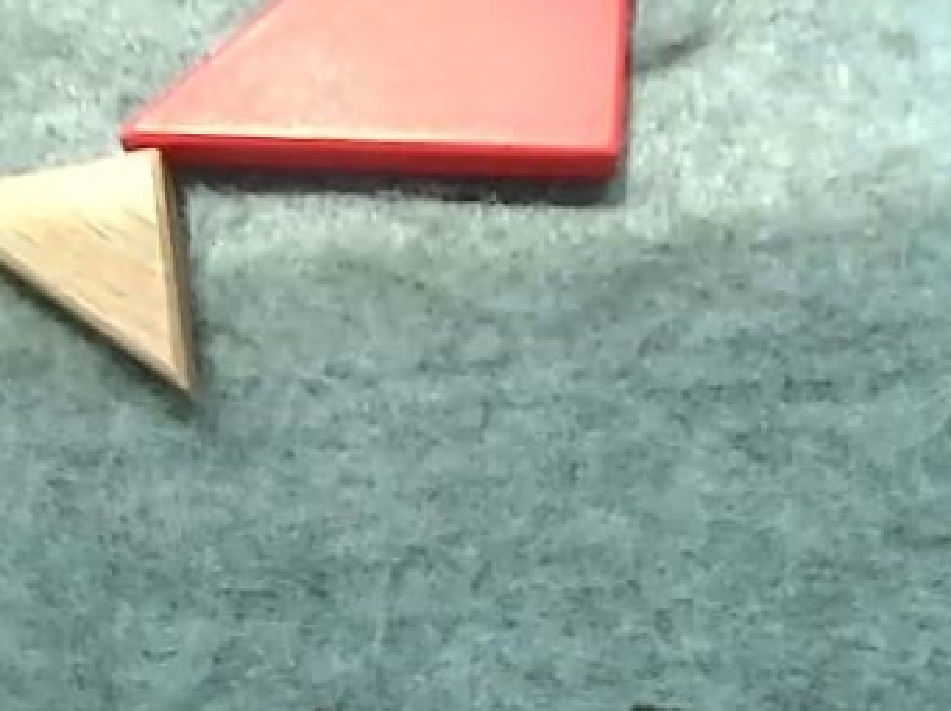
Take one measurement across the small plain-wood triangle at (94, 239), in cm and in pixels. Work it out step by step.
Real span ≈ 2.4 cm
Edge pixels: (53, 300), (155, 151)
Apparent span = √((155 − 53)² + (300 − 151)²) = 181 px
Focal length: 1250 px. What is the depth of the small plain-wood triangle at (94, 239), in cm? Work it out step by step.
Distance = focal length × real span ÷ apparent span = 1250 × 2.4 ÷ 181 = 16.6 cm
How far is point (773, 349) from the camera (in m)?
0.171
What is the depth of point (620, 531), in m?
0.169
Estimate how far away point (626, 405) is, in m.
0.171
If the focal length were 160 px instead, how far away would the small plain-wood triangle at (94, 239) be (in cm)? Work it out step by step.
Distance = focal length × real span ÷ apparent span = 160 × 2.4 ÷ 181 = 2.1 cm
